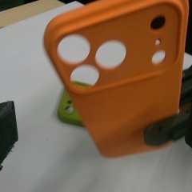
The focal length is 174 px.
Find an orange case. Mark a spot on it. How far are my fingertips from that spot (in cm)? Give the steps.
Where the fingertips would meet: at (100, 107), depth ≈ 11.4 cm
Orange case: at (124, 72), depth ≈ 10.9 cm
Ahead = object depth - fingertip depth = 10.9 - 11.4 = -0.5 cm
Right of the fingertips ≈ 1.5 cm
Down from the fingertips ≈ -2.2 cm
Distance = √(ahead² + right² + down²) = √((-0.5)² + 1.5² + (-2.2)²) = 2.7 cm
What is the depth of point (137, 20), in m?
0.089
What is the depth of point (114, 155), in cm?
16.2
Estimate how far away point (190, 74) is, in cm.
17.1
